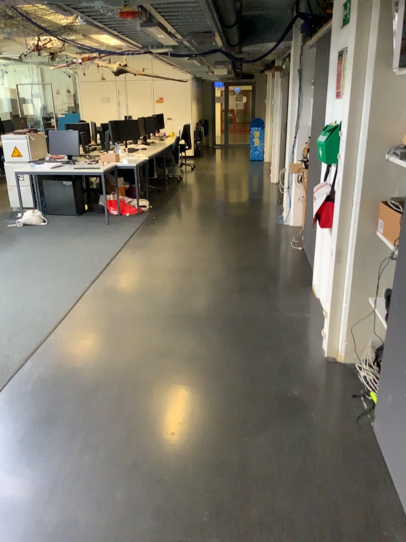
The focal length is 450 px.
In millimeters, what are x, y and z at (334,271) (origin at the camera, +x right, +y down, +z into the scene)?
(769, 35, 2619)

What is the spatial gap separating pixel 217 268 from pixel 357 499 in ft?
8.99

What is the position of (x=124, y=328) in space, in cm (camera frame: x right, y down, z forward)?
(-57, 46, 328)

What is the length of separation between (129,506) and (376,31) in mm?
2388

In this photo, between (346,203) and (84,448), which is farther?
(346,203)

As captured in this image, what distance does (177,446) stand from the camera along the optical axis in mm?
2133

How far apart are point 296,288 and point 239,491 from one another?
7.45 feet

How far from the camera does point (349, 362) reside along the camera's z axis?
2773 mm

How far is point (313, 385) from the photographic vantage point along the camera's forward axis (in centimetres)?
258

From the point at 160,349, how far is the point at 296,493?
1.36m

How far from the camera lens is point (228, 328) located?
10.7 ft

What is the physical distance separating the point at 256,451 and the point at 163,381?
29.6 inches

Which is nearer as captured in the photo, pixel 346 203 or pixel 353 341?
pixel 346 203

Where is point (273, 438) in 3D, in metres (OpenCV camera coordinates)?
(0.34, 0.84, 2.18)

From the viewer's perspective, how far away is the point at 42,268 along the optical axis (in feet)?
14.5

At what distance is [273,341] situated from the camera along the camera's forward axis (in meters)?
3.07

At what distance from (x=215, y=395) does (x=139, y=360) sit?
61 centimetres

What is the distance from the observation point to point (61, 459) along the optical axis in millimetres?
2064

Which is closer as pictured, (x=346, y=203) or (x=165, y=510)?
(x=165, y=510)

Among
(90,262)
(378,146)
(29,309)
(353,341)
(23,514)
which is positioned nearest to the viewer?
(23,514)

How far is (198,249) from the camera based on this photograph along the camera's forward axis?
4.93 meters

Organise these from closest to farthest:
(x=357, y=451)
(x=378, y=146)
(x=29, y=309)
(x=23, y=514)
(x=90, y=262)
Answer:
(x=23, y=514)
(x=357, y=451)
(x=378, y=146)
(x=29, y=309)
(x=90, y=262)

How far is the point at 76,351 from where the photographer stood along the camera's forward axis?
2980 millimetres
